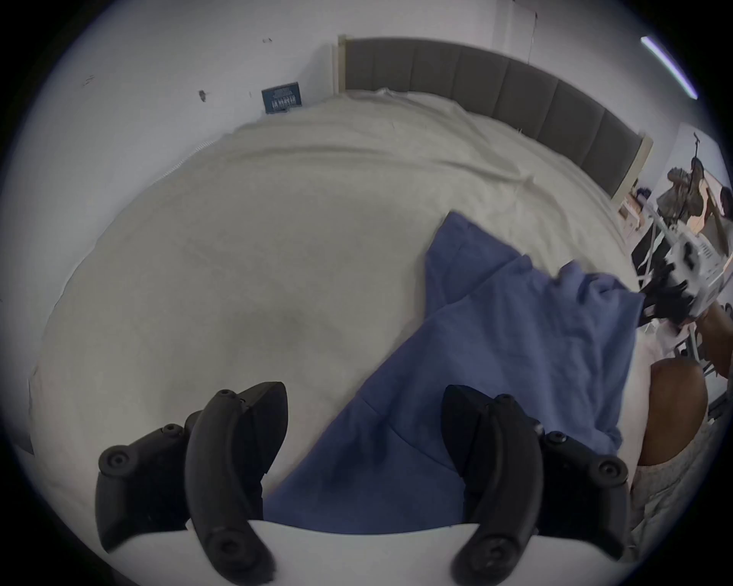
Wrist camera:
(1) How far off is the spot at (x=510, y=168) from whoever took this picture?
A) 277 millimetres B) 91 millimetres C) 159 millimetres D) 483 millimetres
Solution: A)
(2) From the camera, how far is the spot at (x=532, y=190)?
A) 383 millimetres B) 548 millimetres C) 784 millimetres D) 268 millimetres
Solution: D)
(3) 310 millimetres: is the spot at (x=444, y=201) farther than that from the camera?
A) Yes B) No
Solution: B)
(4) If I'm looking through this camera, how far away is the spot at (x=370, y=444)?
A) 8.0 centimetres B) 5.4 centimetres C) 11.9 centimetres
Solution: C)
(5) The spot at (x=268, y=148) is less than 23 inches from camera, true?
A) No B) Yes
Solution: B)
